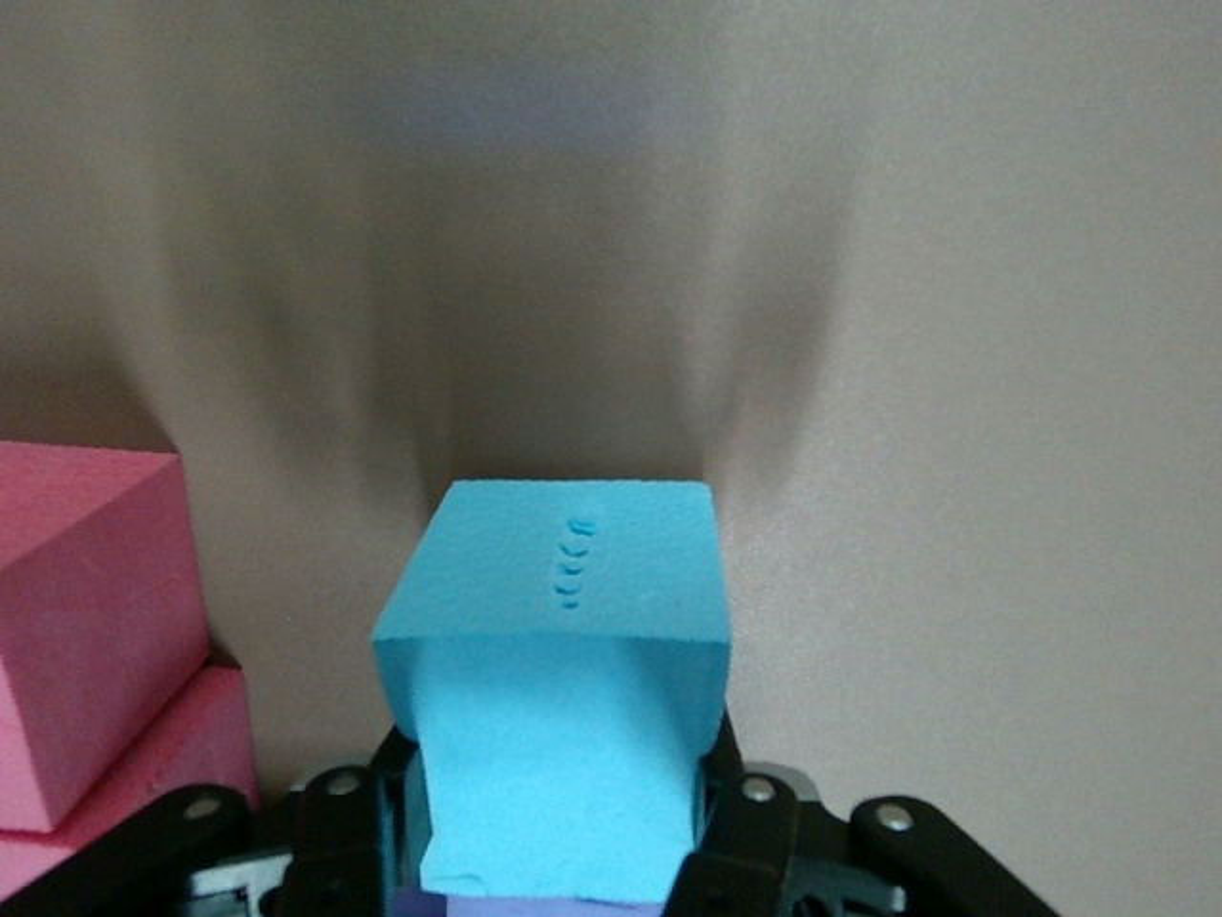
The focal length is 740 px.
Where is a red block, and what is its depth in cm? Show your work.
Location: (104, 625)
Edge pixels: (104, 449), (104, 770)
Span in pixels = 770 - 449 = 321 px
Actual span ≈ 7.3 cm
Distance from the camera = focal length * actual span / span in pixels = 740 * 7.3 / 321 = 16.8 cm
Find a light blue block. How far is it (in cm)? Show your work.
Location: (554, 629)
Edge pixels: (386, 691), (724, 691)
Span in pixels = 724 - 386 = 338 px
Actual span ≈ 5.5 cm
Distance from the camera = focal length * actual span / span in pixels = 740 * 5.5 / 338 = 12.0 cm
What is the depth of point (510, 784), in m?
0.128
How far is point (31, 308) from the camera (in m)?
0.168
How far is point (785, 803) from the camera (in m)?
0.112
